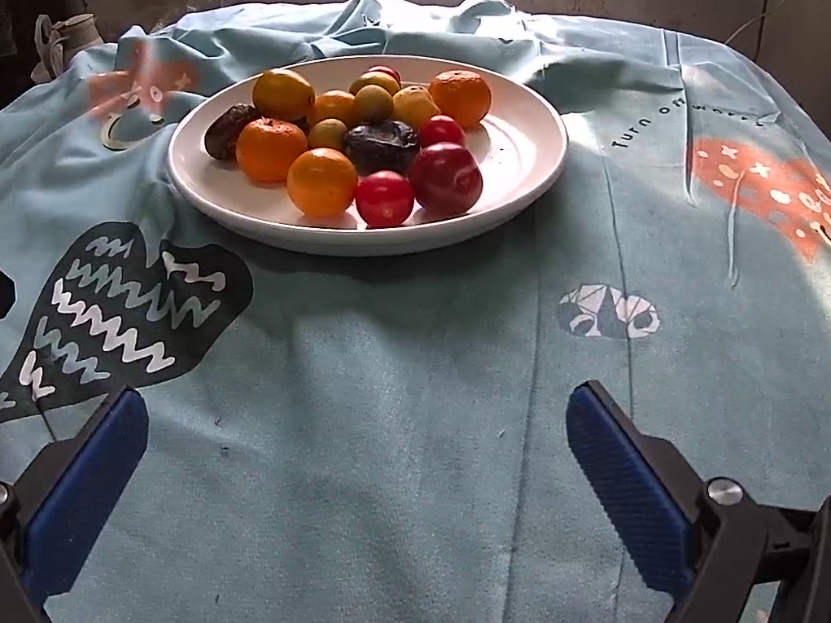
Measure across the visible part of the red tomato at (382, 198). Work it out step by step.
True span ≈ 2.9 cm
Endpoints: (356, 201), (412, 196)
Span in the image = √((412 − 356)² + (201 − 196)²) = 56 px
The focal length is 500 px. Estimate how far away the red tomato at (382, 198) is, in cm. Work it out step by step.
Distance = focal length × true span ÷ span in the image = 500 × 2.9 ÷ 56 = 25.9 cm
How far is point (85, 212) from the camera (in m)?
0.30
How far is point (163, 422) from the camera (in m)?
0.19
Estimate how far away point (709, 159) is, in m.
0.29
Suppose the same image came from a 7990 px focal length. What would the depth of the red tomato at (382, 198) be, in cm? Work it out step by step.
Distance = focal length × true span ÷ span in the image = 7990 × 2.9 ÷ 56 = 413.8 cm
